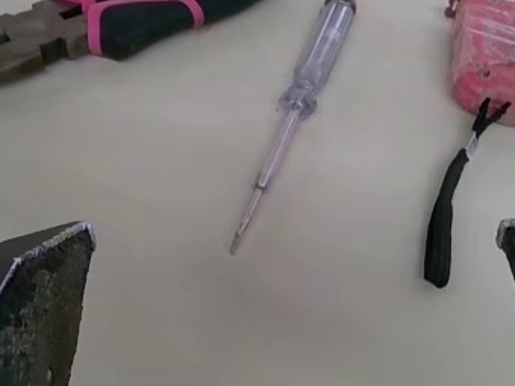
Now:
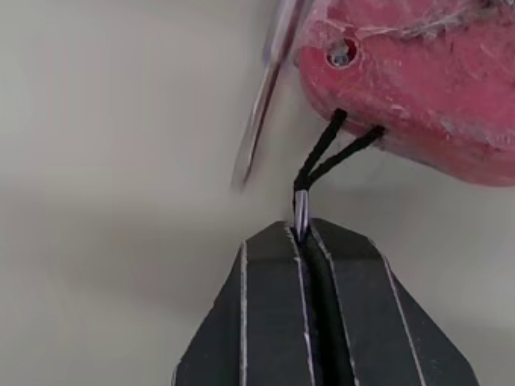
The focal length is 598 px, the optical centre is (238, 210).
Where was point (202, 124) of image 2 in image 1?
[176, 202]
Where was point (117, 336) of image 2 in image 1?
[115, 308]
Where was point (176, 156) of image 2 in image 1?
[160, 217]
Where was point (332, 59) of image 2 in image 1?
moved
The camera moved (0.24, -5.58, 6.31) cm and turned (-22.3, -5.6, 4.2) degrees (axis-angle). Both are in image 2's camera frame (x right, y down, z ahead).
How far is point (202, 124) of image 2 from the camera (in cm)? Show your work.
In image 1: (176, 202)
Lens distortion: small
Corrected for the turn = (176, 202) rotated by (22.3, 5.6, -4.2) degrees = (223, -41)
Parallax in y = -41 − 124 = -165 px
Pixels from centre = -41 − 210 = -251 px
Depth = (focal length × move down − pixels from centre × move ahead) ÷ parallax = (598 × (-5.58) − (-251) × 6.31) ÷ (-165) = (-3336.84 − (-1583.81)) ÷ (-165) = -1753.03 ÷ (-165) = 10.6 cm
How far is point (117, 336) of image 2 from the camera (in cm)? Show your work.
In image 1: (115, 308)
Lens distortion: small
Corrected for the turn = (115, 308) rotated by (22.3, 5.6, -4.2) degrees = (173, 79)
Parallax in y = 79 − 336 = -257 px
Pixels from centre = 79 − 210 = -131 px
Depth = (focal length × move down − pixels from centre × move ahead) ÷ parallax = (598 × (-5.58) − (-131) × 6.31) ÷ (-257) = (-3336.84 − (-826.61)) ÷ (-257) = -2510.23 ÷ (-257) = 9.8 cm
